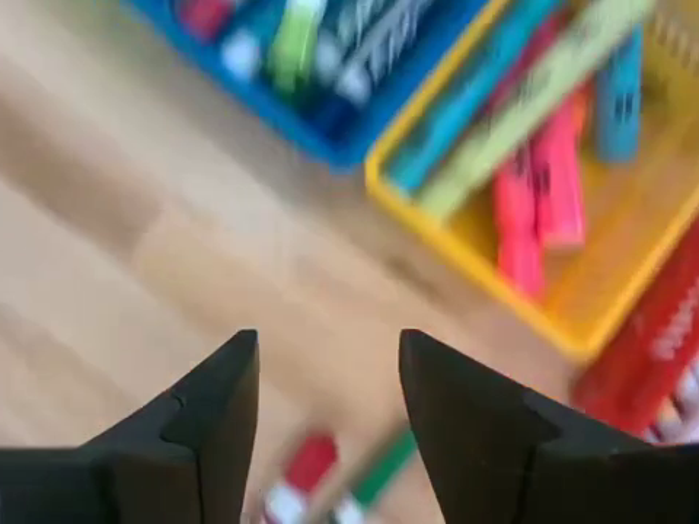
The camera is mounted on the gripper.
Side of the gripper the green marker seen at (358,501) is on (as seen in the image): right
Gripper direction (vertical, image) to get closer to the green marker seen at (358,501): down.
